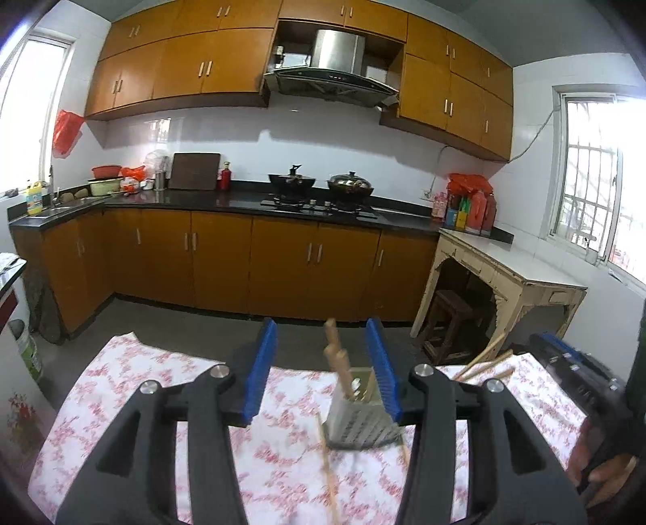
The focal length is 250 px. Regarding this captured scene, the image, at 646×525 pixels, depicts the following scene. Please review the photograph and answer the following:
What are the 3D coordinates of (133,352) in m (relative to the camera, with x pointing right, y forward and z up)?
(-0.413, 0.401, -0.195)

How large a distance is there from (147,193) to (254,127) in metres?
0.973

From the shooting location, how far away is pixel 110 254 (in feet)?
4.280

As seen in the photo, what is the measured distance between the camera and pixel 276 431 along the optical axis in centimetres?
33.9

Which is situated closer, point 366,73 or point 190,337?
point 190,337

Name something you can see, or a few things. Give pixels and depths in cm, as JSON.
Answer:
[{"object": "perforated metal utensil holder", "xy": [355, 420], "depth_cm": 28.6}, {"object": "flowered tablecloth", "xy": [130, 386], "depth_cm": 32.3}]

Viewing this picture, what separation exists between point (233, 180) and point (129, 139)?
116.5cm

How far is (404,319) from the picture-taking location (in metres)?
1.759

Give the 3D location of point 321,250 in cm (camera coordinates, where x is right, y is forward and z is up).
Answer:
(-0.7, 147.1, 7.8)

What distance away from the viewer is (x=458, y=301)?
4.271 ft

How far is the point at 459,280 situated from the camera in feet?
5.343

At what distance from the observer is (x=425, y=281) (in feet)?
5.355

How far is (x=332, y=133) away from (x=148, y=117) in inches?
64.28

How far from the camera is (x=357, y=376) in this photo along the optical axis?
12.80 inches

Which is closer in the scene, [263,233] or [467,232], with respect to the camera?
[263,233]

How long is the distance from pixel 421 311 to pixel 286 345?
938mm

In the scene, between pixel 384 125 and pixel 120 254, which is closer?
pixel 120 254

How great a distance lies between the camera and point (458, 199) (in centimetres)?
188.5
